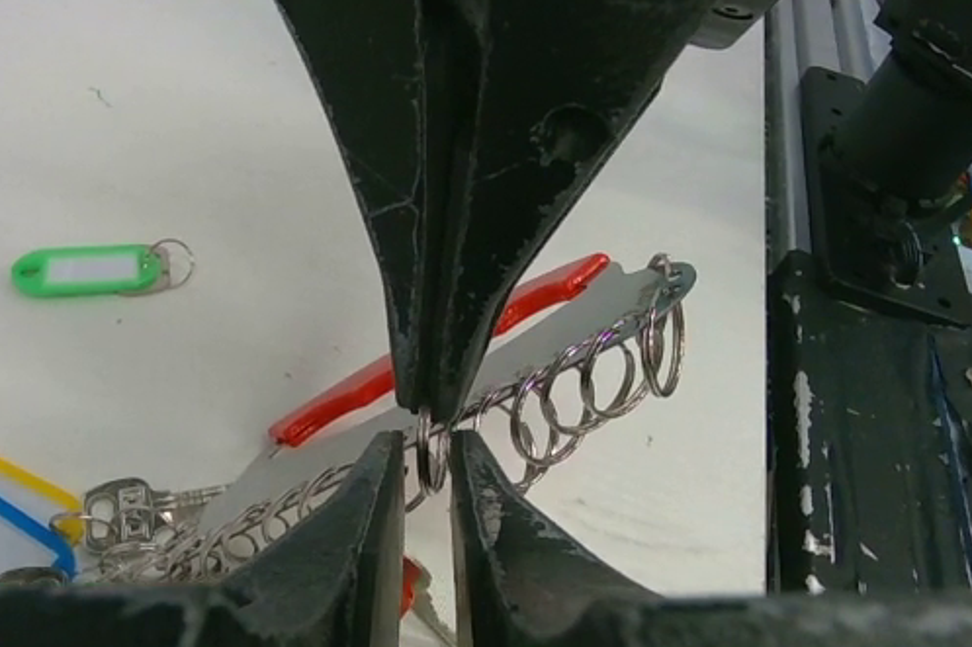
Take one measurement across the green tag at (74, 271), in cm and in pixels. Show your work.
Real size ≈ 4.9 cm
Endpoints: (12, 274), (160, 267)
Size in the image = √((160 - 12)² + (274 - 267)²) = 148 px
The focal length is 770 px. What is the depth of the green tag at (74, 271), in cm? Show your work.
Depth = focal length × real size / size in the image = 770 × 4.9 / 148 = 25.5 cm
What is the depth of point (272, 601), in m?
0.071
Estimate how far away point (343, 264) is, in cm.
29.8
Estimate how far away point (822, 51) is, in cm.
49.2
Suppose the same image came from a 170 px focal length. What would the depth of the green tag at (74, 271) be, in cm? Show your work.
Depth = focal length × real size / size in the image = 170 × 4.9 / 148 = 5.6 cm
